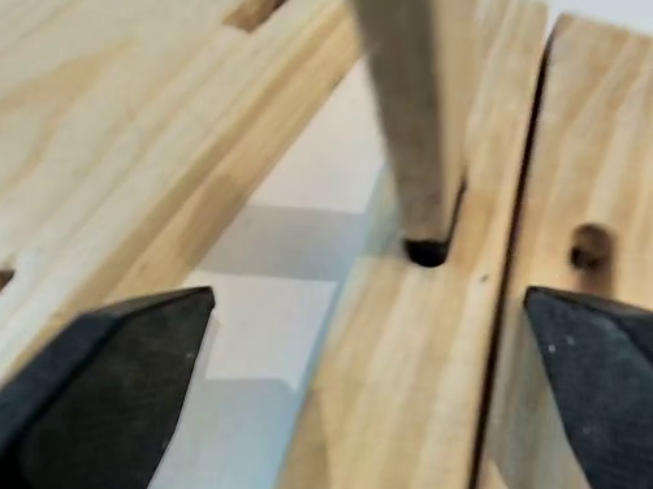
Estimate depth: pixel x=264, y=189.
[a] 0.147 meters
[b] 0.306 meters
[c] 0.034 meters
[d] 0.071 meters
a
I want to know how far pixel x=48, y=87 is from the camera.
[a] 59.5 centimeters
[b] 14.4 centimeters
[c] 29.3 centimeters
b
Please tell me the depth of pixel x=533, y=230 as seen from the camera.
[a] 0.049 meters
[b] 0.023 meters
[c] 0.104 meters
c
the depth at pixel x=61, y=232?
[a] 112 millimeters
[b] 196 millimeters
a
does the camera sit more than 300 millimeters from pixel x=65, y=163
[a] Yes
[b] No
b
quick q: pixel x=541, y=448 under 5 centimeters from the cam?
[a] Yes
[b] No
b
